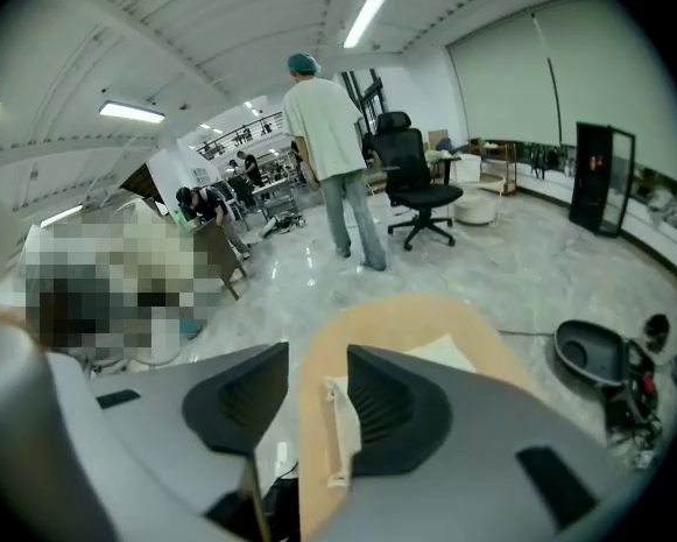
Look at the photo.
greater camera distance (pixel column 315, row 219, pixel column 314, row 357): pixel column 315, row 219
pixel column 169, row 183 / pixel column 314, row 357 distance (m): 4.7
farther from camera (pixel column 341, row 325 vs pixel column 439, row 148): pixel column 439, row 148
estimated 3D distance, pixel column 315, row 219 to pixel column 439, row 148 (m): 2.7
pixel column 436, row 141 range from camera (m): 2.8
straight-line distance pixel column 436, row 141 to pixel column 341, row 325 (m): 4.0
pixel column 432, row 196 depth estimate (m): 1.1
